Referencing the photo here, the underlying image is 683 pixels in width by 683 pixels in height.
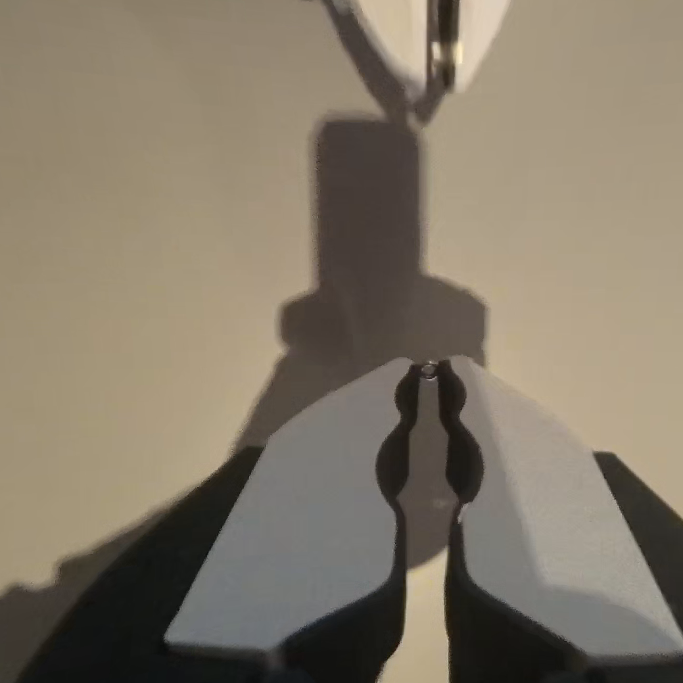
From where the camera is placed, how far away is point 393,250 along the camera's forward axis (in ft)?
0.85

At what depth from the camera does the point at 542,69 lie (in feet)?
0.84

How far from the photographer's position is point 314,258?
263mm

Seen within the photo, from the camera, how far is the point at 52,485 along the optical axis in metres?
0.27

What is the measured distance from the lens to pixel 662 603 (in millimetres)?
59

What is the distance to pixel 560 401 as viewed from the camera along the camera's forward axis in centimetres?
25.2

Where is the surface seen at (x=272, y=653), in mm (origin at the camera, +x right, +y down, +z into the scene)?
(-7, 37, 61)

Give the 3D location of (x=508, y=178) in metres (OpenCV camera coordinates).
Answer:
(0.084, -0.077, 0.256)

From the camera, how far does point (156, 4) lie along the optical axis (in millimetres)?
271

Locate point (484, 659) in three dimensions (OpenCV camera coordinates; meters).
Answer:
(0.020, 0.044, 0.066)

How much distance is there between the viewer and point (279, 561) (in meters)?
0.07

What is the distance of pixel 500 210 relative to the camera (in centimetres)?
25.6
